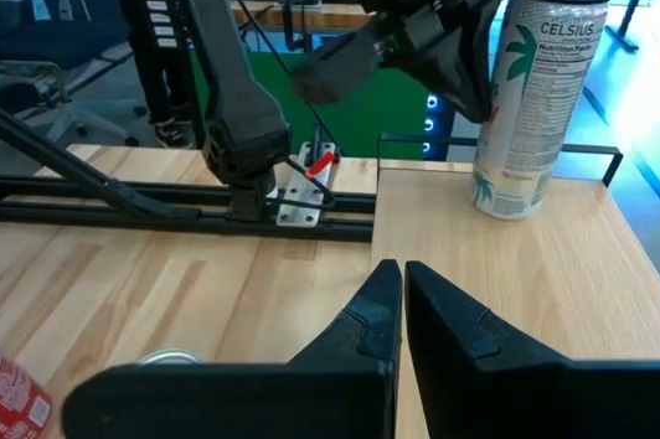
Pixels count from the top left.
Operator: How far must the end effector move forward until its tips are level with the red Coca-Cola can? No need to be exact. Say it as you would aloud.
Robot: One hundred thirty millimetres
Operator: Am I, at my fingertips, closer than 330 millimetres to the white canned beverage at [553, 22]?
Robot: Yes
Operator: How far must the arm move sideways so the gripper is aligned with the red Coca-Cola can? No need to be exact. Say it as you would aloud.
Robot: Two hundred seventy-three millimetres left
